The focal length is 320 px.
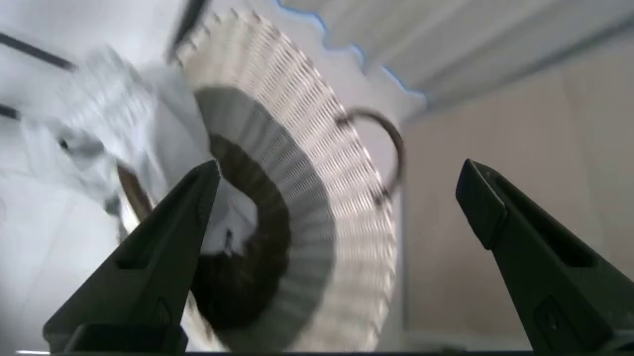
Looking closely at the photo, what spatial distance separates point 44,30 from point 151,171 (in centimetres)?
66.1

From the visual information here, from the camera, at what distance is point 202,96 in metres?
0.544

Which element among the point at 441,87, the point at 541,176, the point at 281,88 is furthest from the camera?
the point at 441,87

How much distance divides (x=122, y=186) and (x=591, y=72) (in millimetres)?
1094

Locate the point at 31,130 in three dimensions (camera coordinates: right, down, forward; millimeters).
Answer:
(-244, -40, 272)

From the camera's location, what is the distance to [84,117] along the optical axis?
0.227 meters

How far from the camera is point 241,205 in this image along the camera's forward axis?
77.1 centimetres

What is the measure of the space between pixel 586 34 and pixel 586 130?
413 millimetres

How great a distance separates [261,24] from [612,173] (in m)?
0.844

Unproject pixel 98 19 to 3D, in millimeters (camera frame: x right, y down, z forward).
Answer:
(-496, -362, 726)

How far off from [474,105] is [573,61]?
28.1cm

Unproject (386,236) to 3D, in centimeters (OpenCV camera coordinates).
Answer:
(10.4, 8.7, 45.9)

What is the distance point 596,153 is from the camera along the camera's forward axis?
765 mm

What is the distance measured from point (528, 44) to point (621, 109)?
41.5 cm

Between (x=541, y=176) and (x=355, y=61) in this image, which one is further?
(x=355, y=61)

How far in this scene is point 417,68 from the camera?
1.253 meters

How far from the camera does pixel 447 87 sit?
4.366ft

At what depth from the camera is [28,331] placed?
0.557 metres

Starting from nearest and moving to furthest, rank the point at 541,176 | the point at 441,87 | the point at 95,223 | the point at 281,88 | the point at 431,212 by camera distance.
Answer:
the point at 281,88
the point at 95,223
the point at 541,176
the point at 431,212
the point at 441,87

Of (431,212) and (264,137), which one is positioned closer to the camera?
(264,137)

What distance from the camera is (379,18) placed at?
40.90 inches

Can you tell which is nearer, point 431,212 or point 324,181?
point 324,181

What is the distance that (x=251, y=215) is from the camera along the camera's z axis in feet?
2.539
